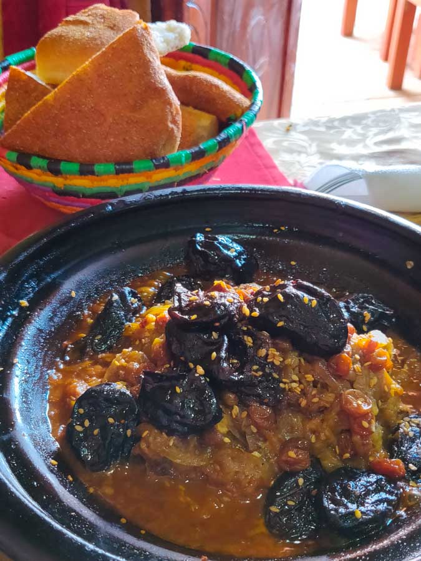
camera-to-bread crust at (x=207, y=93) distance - 0.630 m.
